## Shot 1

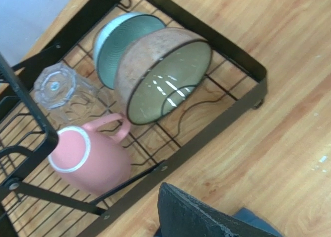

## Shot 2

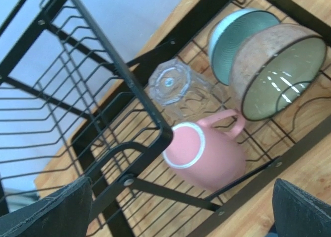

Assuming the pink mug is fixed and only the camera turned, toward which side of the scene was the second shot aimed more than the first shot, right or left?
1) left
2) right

1) left

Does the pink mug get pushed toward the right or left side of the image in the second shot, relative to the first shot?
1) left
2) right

2) right

